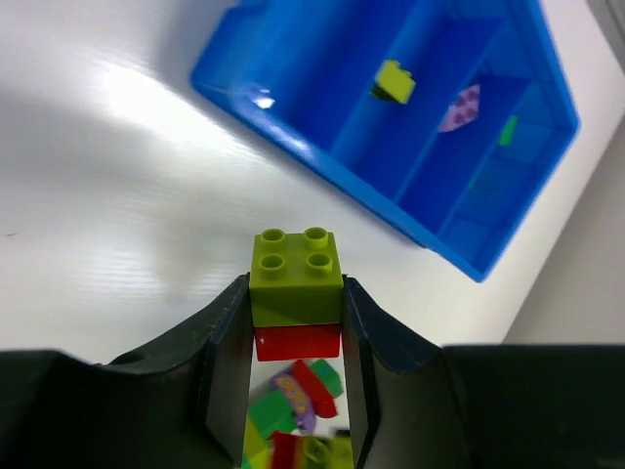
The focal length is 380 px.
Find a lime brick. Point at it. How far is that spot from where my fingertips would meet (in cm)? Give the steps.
Where the fingertips would meet: at (298, 282), depth ≈ 14.9 cm
Lime brick: at (393, 81), depth ≈ 29.6 cm
Forward = object depth − fingertip depth = 29.6 − 14.9 = 14.7 cm
Right of the fingertips ≈ 6.6 cm
Down from the fingertips ≈ -13.7 cm
Distance = √(forward² + right² + down²) = √(14.7² + 6.6² + (-13.7)²) = 21.2 cm
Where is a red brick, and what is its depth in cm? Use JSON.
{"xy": [298, 343], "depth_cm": 13.7}
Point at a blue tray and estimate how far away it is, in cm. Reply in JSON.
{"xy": [293, 137], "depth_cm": 21.1}
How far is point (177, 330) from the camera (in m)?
0.090
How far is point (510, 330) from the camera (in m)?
0.760
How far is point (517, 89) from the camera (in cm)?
35.4
